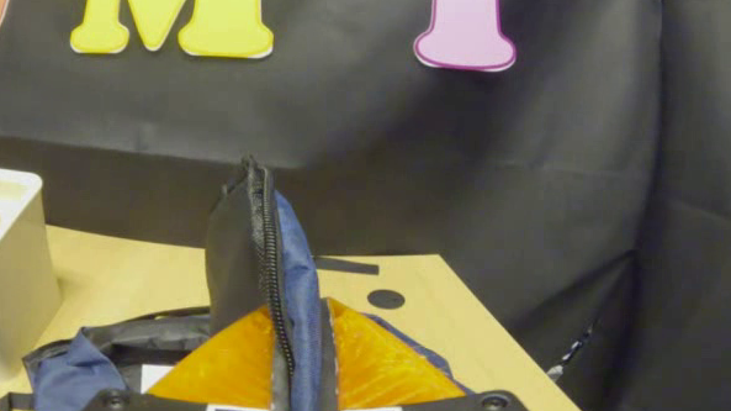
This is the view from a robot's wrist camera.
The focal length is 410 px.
Operator: camera to the surface at (73,157) distance pls
Robot: Approximately 552 mm
Operator: The surface at (266,330) or the surface at (360,143): which one is nearer the camera?
Robot: The surface at (266,330)
Operator: Checking: how far is the surface at (360,143) from the surface at (266,330)?
Robot: Approximately 511 mm
Operator: Can you tell how far the surface at (344,268) is from the camera?
Robot: Approximately 668 mm
Operator: What's the z-distance of the surface at (592,51) from the camera?
Robot: Approximately 580 mm
